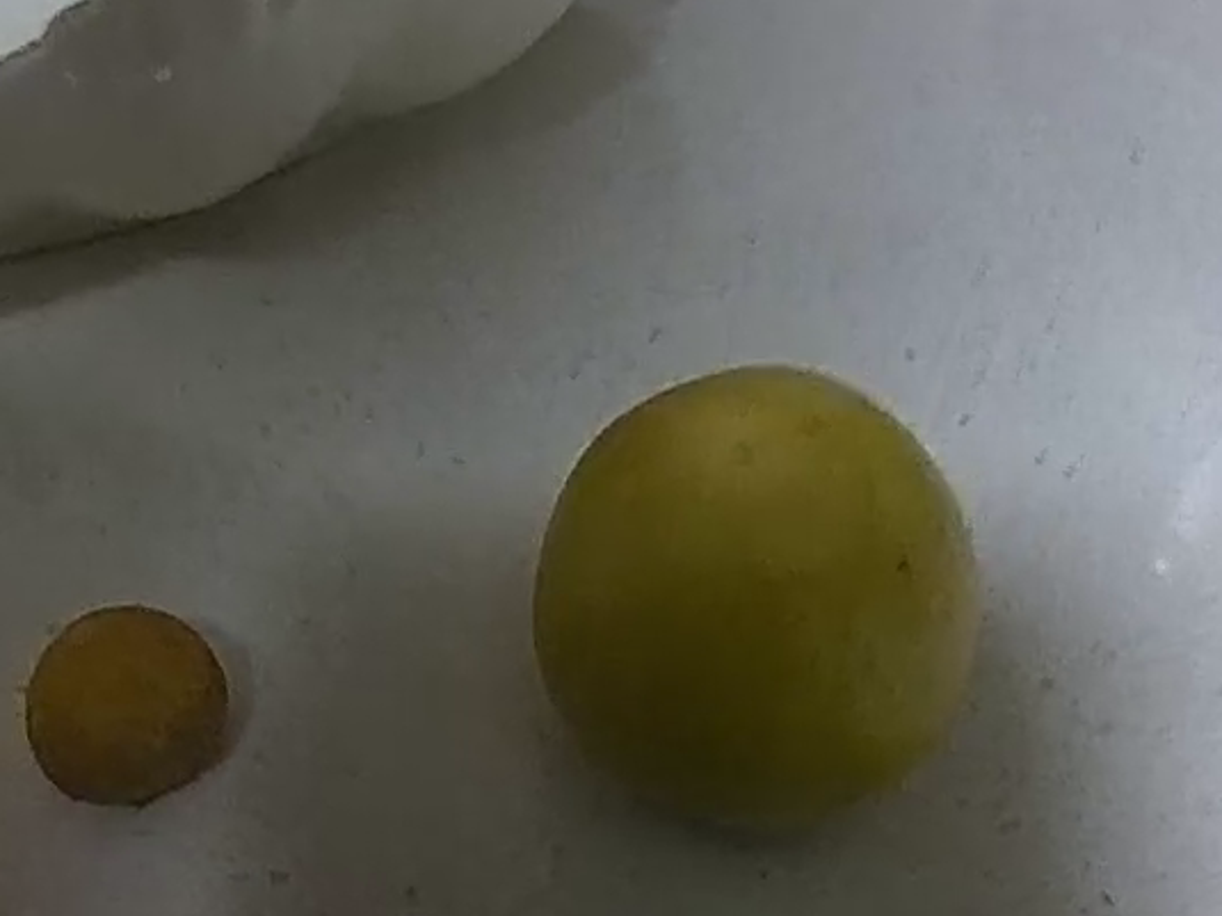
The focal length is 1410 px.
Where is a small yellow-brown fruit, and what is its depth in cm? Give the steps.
Position in the image: (126, 688)
Edge pixels: (26, 705), (229, 705)
Size in the image = 229 − 26 = 203 px
Actual size ≈ 2.3 cm
Distance from the camera = focal length × actual size ÷ size in the image = 1410 × 2.3 ÷ 203 = 16.0 cm
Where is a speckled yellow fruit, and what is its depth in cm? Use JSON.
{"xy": [759, 595], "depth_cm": 12.8}
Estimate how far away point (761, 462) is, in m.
0.129
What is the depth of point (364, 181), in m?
0.232
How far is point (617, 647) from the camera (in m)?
0.137
